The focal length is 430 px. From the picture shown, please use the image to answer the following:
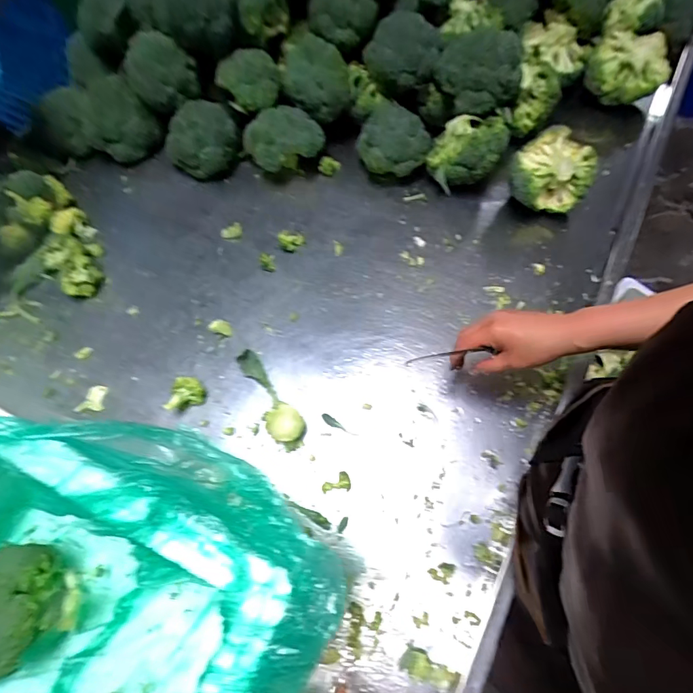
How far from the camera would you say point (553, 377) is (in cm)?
60.9

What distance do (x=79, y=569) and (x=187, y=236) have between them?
51.5 cm

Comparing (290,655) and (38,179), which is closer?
(290,655)

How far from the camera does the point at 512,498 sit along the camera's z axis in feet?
1.838

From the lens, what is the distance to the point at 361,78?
72.7 cm

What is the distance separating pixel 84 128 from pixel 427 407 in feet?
2.460

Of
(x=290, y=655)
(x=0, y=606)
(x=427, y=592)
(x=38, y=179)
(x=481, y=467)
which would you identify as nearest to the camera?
(x=290, y=655)

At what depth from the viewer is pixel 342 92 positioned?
695 millimetres

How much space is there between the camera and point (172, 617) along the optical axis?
0.499 meters

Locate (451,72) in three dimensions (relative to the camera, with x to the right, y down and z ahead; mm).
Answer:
(164, -428, 663)

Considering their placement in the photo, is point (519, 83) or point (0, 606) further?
point (519, 83)

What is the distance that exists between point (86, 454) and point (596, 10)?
103.5cm

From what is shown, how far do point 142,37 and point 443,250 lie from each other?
57.0cm

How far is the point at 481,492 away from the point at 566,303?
0.322m

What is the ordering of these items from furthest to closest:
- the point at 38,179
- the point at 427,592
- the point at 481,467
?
1. the point at 38,179
2. the point at 481,467
3. the point at 427,592

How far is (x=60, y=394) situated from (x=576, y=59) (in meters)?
1.038

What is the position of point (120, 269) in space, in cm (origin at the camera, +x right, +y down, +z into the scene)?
(-37.9, -12.9, 71.1)

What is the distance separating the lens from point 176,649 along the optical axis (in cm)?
48.7

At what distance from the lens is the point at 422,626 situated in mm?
513

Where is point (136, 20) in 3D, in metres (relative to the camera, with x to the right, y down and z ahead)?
(-0.352, -0.547, 0.713)

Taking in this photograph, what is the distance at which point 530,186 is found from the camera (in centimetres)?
66.8

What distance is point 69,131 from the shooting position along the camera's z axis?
0.736 meters

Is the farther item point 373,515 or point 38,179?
point 38,179
